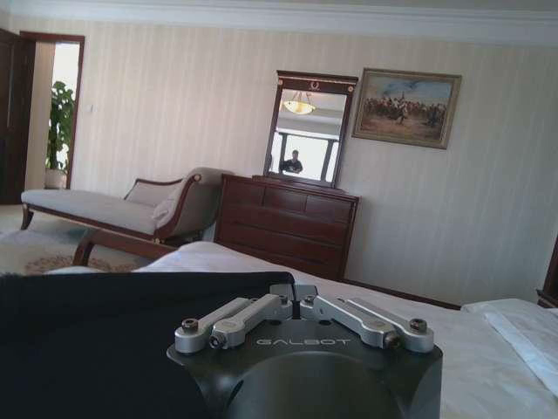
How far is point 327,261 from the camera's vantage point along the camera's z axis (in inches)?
109.52

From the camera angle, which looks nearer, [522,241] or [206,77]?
[522,241]

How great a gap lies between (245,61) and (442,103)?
1862 millimetres

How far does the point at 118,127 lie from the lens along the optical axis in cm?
379.0

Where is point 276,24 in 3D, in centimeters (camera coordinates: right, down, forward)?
(1.3, -178.2, 323.2)

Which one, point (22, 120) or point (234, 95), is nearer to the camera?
point (234, 95)

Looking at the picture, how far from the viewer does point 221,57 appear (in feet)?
11.191

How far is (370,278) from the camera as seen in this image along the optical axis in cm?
317.2

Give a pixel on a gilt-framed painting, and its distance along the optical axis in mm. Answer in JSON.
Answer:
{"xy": [407, 107], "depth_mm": 2968}

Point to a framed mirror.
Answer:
[308, 128]

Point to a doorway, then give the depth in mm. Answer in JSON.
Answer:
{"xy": [53, 114], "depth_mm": 4567}

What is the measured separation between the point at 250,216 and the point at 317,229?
584 millimetres

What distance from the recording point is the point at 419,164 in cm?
298.5

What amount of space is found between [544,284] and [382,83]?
2.128 metres

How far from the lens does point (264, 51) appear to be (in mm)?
3287

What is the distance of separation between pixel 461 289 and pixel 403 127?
1.508m

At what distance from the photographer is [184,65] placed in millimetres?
3524

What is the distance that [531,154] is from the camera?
275.0 centimetres

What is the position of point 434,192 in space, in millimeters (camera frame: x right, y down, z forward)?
(1388, -171, 2967)

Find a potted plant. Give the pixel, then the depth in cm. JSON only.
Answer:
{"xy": [60, 131], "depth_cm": 454.6}
